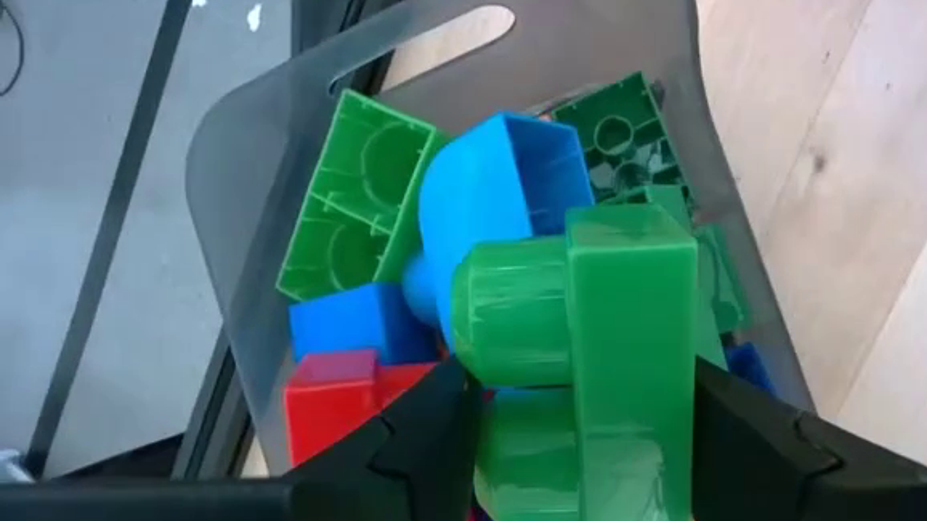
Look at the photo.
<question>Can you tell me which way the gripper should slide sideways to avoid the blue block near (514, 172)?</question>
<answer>Right</answer>
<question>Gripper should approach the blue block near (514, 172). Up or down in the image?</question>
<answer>Up</answer>
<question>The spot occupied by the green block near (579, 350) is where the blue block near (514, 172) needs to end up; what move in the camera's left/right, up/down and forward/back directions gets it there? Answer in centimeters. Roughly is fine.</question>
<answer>1 cm right, then 3 cm down, then 4 cm back</answer>
